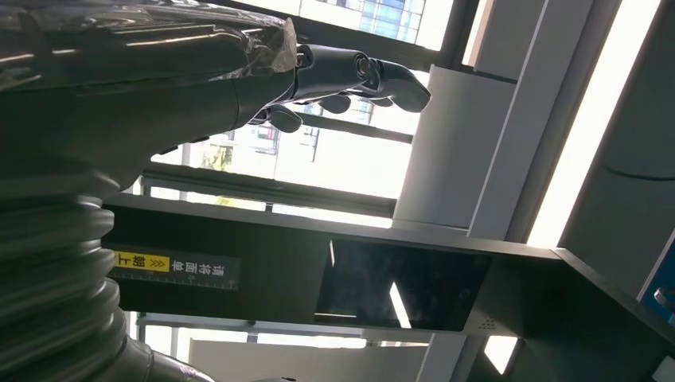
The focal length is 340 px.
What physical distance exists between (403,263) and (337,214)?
5.681 ft

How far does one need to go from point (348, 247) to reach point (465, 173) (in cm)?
165.6

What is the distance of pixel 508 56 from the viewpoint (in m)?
1.72

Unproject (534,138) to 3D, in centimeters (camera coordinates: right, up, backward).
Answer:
(98.8, 25.3, -171.3)

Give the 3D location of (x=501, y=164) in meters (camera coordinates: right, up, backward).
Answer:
(0.839, 0.123, -1.748)

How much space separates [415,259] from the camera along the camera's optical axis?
41.3cm

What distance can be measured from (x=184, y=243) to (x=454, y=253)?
31.3 centimetres

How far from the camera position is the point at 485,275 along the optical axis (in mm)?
430

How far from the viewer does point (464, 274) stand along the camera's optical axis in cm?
42.7

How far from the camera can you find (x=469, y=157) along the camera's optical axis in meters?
1.87

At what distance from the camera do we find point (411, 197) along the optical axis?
6.320 feet

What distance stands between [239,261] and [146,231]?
10.2 centimetres

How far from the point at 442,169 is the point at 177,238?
1701mm

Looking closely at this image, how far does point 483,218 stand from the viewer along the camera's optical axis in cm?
182.2

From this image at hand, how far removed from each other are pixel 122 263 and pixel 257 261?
145 millimetres

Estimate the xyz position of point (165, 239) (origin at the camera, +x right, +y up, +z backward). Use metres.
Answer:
(-0.186, -0.056, -0.370)

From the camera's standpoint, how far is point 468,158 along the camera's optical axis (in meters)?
1.88

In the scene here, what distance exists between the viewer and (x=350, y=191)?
6.901ft
